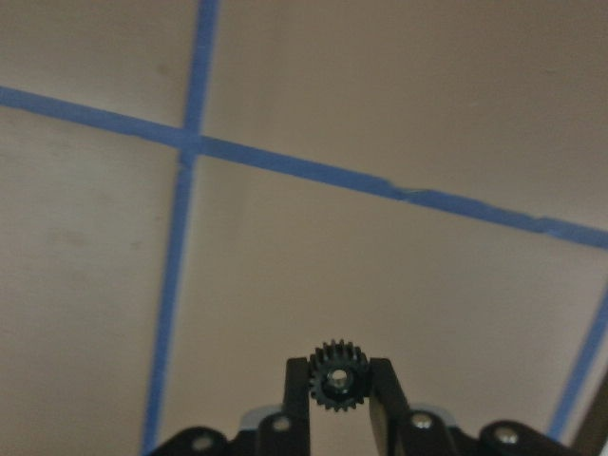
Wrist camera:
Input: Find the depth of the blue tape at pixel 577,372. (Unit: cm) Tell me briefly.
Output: 25.7 centimeters.
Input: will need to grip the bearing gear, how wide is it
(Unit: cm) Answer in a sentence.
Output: It's about 1.9 centimeters across.
